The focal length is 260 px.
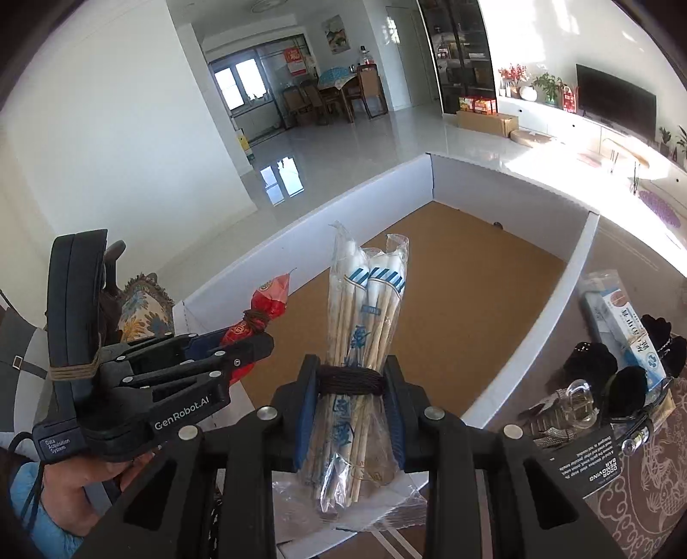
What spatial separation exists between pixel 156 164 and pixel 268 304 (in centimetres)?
178.1

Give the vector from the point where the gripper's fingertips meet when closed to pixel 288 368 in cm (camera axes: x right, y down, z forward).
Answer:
(-7.2, 5.1, 17.4)

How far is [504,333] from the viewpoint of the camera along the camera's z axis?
0.256 metres

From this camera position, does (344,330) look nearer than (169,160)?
Yes

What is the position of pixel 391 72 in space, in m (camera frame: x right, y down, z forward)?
(0.685, -3.528, 3.058)

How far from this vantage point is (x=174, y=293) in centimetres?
151.4

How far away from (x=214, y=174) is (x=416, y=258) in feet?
5.653

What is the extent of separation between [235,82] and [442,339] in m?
5.420

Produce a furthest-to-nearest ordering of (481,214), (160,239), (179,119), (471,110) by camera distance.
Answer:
1. (471,110)
2. (160,239)
3. (179,119)
4. (481,214)

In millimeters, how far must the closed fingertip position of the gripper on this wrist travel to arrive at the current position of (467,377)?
169

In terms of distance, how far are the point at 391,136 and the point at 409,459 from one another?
3.130 metres

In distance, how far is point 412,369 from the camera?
26.4cm

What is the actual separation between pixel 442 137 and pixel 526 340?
2766mm

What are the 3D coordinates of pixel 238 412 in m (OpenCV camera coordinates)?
(-0.114, 0.121, 0.239)

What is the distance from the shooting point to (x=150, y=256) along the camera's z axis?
153.0cm

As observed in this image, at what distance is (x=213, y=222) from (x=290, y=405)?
198.9cm

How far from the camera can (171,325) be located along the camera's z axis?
65.4 cm

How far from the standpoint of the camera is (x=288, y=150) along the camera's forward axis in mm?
3164

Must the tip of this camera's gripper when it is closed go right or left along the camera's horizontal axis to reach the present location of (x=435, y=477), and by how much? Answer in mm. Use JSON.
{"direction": "right", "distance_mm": 21}

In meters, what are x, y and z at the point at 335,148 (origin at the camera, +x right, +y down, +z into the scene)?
(-0.138, -1.649, 2.662)

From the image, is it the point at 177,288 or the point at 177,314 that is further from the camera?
the point at 177,288

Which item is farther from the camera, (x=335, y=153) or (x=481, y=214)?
(x=335, y=153)

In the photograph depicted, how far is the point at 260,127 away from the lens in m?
4.131

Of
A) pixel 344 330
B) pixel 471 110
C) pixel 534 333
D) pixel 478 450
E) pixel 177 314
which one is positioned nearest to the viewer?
pixel 478 450

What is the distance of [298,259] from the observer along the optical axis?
35.4 cm

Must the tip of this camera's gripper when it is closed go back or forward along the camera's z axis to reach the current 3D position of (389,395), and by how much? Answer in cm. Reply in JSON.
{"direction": "back", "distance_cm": 3.1}

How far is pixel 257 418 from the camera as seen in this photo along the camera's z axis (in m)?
0.074
